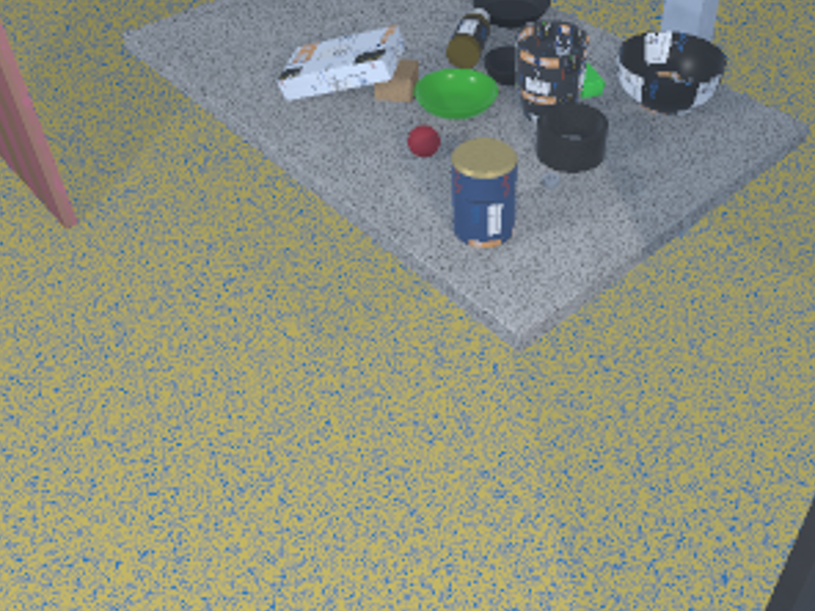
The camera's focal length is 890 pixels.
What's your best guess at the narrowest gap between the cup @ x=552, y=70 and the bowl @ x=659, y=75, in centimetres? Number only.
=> 4.8
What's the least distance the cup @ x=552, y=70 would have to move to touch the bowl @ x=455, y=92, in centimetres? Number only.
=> 2.7
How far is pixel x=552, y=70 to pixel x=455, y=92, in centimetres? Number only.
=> 18.0
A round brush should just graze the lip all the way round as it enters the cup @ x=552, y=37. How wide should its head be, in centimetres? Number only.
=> 9.2
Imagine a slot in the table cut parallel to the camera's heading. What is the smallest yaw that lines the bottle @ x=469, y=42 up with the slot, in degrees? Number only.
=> 19
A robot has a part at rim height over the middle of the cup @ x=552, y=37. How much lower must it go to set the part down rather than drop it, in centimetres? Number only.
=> 11.1
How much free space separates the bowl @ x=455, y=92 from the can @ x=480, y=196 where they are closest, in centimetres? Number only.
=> 17.0
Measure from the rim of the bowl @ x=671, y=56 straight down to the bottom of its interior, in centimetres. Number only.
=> 7.0
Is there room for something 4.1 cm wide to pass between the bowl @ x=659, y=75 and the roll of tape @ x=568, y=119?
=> yes
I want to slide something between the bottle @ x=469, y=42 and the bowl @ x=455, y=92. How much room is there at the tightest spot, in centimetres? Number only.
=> 4.8
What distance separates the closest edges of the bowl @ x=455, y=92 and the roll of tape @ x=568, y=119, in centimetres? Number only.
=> 8.0
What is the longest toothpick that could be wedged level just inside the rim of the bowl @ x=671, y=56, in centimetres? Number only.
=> 14.6
